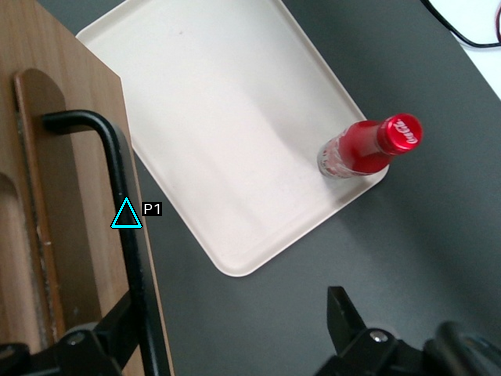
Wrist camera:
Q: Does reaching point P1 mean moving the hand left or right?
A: left
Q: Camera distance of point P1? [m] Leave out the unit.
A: 0.129
